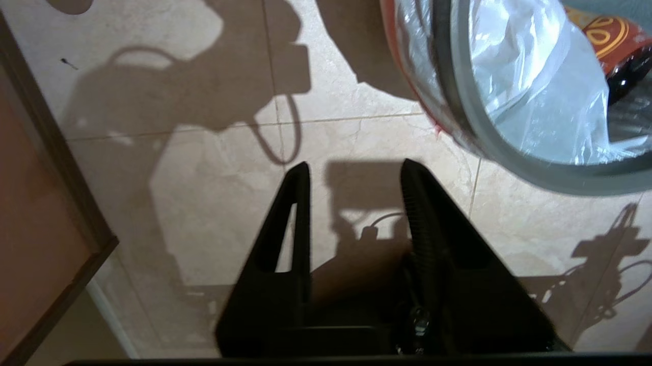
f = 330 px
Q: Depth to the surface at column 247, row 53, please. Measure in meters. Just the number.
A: 0.420
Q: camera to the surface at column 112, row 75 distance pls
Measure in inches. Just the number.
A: 17.2
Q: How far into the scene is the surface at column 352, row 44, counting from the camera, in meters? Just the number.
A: 0.422
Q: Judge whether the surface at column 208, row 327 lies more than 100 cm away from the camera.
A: No.
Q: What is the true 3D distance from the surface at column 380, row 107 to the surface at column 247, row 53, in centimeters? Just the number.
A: 19.1
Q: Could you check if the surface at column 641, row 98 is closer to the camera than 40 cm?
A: Yes.
